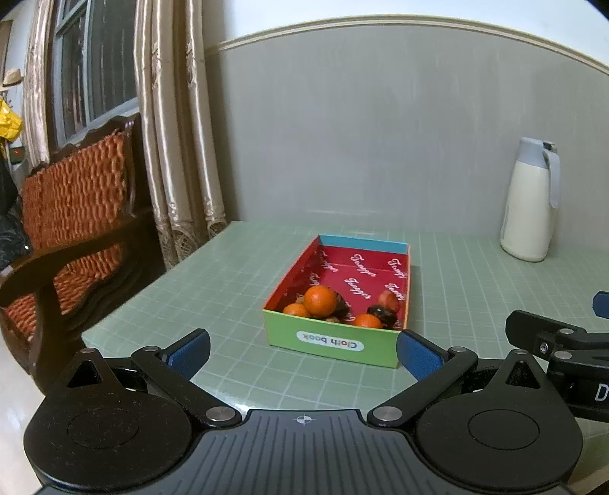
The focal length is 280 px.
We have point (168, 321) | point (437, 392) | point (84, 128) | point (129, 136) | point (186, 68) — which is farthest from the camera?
point (84, 128)

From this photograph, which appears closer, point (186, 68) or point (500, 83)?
point (500, 83)

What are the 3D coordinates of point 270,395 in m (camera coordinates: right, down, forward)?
(-0.035, 0.138, 0.276)

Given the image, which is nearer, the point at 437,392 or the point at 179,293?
the point at 437,392

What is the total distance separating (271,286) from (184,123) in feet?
1.75

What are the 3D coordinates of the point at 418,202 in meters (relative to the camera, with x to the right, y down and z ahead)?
(0.280, -0.149, 0.647)

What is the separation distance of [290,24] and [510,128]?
1.961ft

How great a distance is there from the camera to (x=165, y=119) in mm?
609

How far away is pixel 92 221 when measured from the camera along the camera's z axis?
820mm

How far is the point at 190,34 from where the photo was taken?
538 mm

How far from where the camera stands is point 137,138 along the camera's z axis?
2.313 feet

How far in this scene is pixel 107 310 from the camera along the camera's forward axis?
2.223 feet

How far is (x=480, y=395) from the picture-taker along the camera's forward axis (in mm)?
61

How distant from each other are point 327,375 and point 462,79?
26.09 inches

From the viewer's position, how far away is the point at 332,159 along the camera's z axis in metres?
0.68

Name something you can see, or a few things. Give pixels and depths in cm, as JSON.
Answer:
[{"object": "table", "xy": [228, 267], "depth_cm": 54.6}]

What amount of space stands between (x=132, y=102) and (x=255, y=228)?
80.2 cm

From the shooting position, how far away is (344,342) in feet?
0.99
